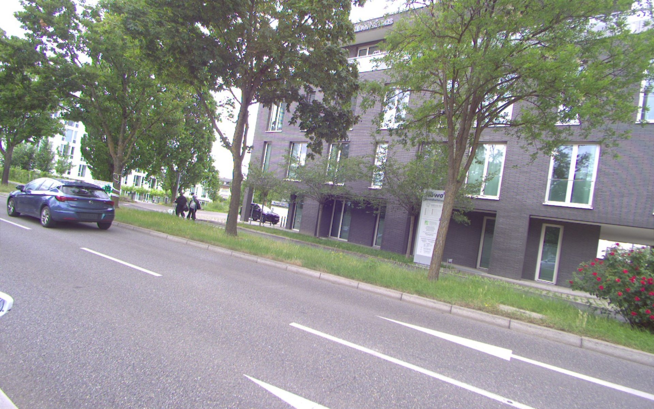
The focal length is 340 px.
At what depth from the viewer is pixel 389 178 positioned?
16144 mm

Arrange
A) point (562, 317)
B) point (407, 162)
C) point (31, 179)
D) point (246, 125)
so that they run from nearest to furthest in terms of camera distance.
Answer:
point (562, 317) < point (246, 125) < point (407, 162) < point (31, 179)

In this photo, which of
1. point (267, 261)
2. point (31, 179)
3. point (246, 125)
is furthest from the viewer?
point (31, 179)

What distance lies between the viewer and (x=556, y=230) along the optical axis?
1888cm

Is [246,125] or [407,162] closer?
[246,125]

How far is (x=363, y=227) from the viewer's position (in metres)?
21.7

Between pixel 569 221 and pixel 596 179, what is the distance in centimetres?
222

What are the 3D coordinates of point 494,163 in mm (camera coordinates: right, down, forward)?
(8175, -2376, 16592)

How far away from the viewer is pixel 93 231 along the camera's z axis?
35.2 feet

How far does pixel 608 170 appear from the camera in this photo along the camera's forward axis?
45.0ft

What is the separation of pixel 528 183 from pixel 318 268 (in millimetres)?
11967

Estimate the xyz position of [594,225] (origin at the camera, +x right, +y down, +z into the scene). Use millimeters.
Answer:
(11796, 518, 14886)

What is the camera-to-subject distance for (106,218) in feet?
33.8

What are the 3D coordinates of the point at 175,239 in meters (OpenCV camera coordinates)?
(-4.93, 0.78, 10.82)

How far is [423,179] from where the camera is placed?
13.8m

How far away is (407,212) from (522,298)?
10335 millimetres

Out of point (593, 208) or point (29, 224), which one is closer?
point (29, 224)

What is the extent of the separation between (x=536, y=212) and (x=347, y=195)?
9.00 m

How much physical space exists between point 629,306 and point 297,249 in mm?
8492

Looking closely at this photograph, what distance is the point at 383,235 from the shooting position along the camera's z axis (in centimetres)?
1920

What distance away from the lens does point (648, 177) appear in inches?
512

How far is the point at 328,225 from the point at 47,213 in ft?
51.6
